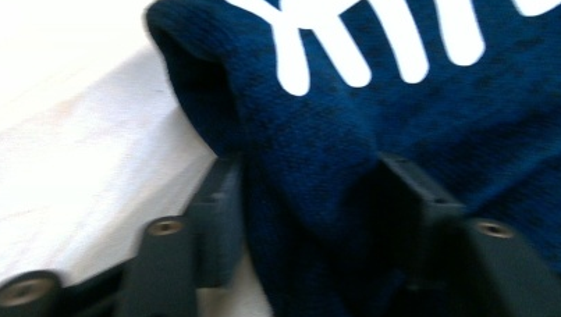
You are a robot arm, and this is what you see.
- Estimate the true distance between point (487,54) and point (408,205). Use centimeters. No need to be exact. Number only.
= 9
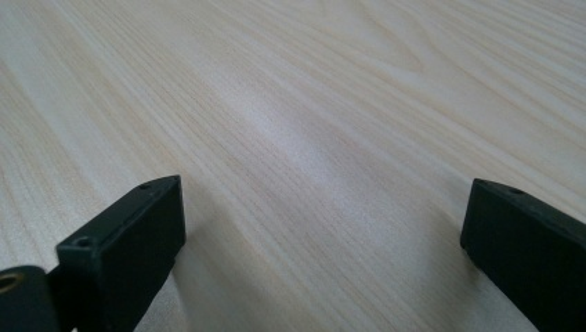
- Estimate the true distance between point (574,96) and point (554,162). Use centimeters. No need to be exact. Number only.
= 4
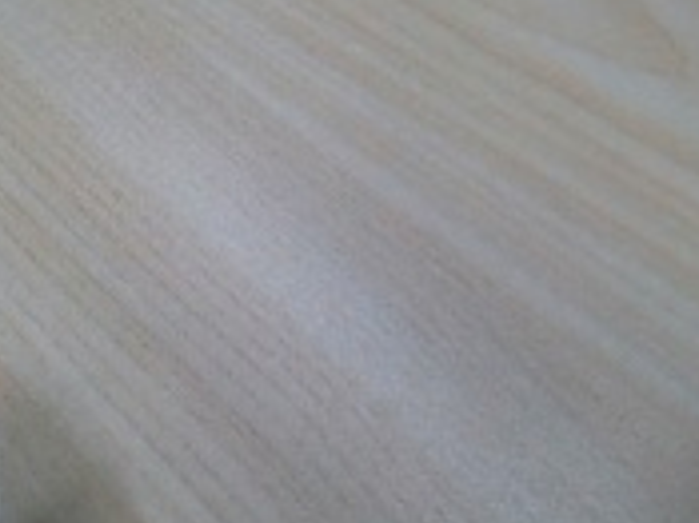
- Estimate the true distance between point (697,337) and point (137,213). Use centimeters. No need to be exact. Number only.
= 8
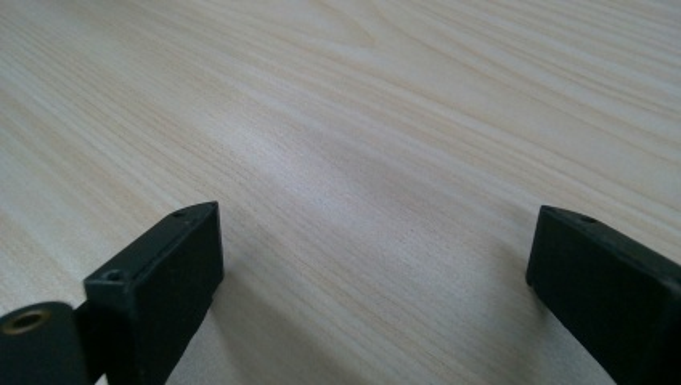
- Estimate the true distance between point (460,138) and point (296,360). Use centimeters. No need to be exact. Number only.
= 9
